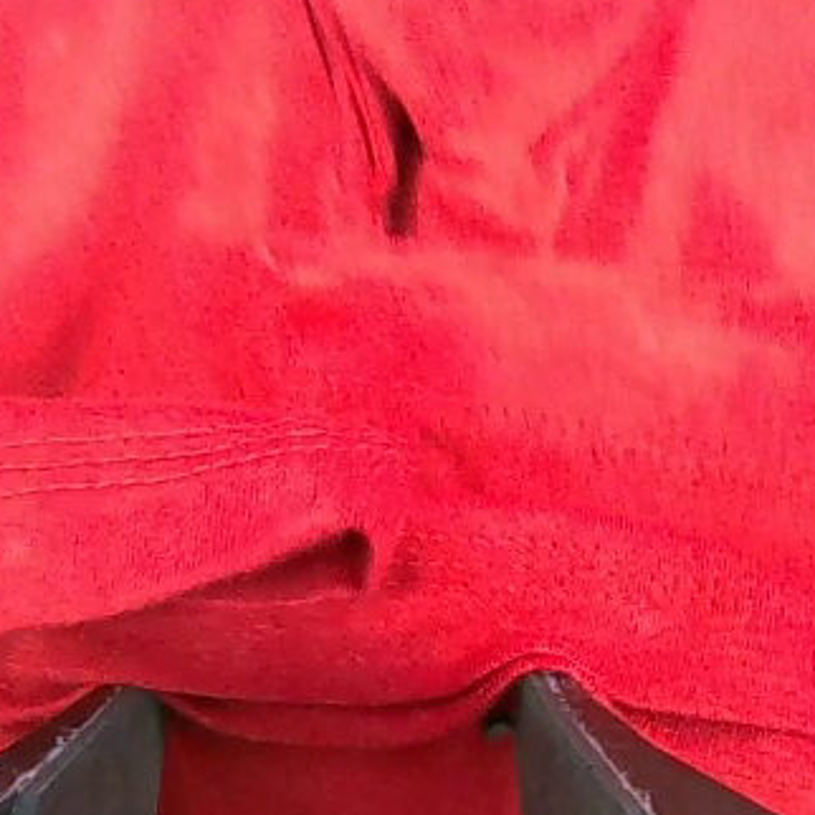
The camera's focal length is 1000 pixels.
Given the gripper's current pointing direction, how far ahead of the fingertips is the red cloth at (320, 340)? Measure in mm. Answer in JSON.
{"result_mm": 29}
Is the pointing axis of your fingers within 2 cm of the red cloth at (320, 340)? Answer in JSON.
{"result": false}
